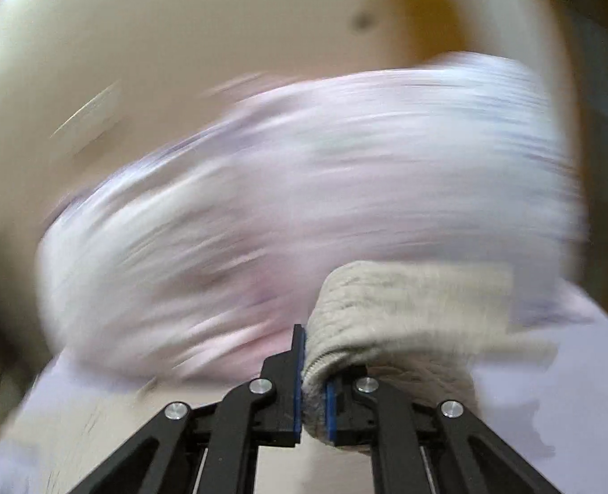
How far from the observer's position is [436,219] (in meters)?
0.242

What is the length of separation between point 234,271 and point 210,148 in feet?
0.517

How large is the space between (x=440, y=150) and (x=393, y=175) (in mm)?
54

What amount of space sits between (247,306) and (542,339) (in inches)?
15.70

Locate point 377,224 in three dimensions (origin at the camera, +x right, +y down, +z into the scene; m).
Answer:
(0.072, -0.023, 0.265)

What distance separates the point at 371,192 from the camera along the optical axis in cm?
26.3

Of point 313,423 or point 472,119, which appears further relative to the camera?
point 472,119

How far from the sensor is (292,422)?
0.203 feet

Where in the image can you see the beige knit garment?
(405, 304)

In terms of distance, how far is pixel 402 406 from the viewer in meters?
0.060

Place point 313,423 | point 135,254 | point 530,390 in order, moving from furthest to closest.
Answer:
point 135,254
point 530,390
point 313,423

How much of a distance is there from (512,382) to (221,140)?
0.455 metres

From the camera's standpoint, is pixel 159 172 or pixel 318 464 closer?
pixel 318 464

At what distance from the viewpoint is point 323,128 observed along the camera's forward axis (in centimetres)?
28.4

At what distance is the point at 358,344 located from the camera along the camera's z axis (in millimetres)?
83

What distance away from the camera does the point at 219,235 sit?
315 millimetres

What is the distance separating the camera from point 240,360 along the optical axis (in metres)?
0.327

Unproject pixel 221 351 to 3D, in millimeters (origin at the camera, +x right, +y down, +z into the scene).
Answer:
(-108, 133, 323)
